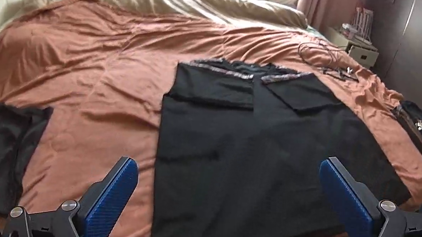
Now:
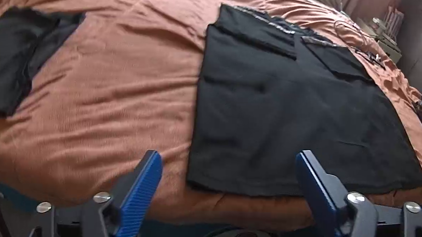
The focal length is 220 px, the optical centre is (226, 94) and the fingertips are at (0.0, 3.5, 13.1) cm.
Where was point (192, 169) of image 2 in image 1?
out of view
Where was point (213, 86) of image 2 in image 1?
[168, 165]
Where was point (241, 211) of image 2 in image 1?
out of view
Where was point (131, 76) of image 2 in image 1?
[98, 168]
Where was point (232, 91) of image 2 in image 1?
[186, 166]
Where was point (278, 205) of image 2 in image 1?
out of view
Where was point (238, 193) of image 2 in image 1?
out of view
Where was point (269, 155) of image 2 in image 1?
[223, 223]
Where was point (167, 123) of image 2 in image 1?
[132, 209]
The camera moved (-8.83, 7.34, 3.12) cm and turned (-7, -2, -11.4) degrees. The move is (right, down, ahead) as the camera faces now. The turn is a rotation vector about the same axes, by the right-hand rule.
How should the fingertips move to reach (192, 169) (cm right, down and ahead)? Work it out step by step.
Same point in image 1: out of view, so can't triangulate
Estimated depth ≈ 23.0 cm
Right of the camera ≈ -3.7 cm
Down from the camera ≈ 8.4 cm
From the fingertips = (right, down, depth) − fingertips = (-3.7, 8.4, 23.0) − (0.0, 3.5, 13.1) = (-3.7, 4.9, 9.9) cm
Is that point where the fingertips would close? no
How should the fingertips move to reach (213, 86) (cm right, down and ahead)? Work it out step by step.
Same point in image 1: (168, 165)
Lens distortion: too large to triangulate
Estimated depth ≈ 35.5 cm
Right of the camera = (x − centre x) × depth / focal length = (213 − 226) × 35.5 / 220 = -2.1 cm
Down from the camera = (y − centre y) × depth / focal length = (86 − 94) × 35.5 / 220 = -1.3 cm
From the fingertips = (right, down, depth) − fingertips = (-2.1, -1.3, 35.5) − (0.0, 3.5, 13.1) = (-2.1, -4.8, 22.4) cm
Is that point where the fingertips would close? no
